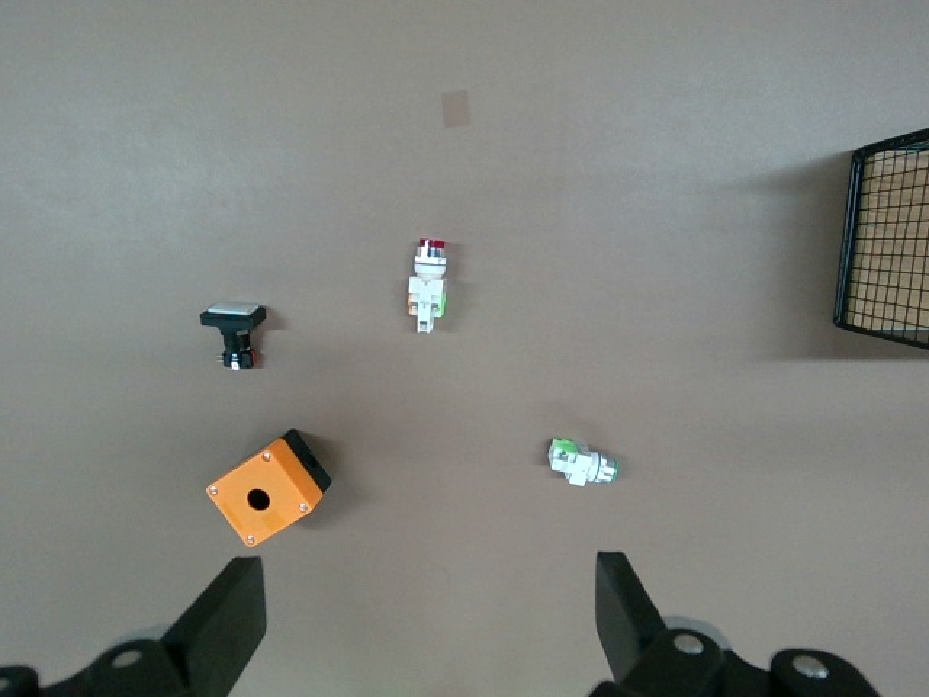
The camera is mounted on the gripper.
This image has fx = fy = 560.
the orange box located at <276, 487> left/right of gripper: left
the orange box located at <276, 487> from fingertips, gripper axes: left: 167 mm; down: 90 mm; forward: 345 mm
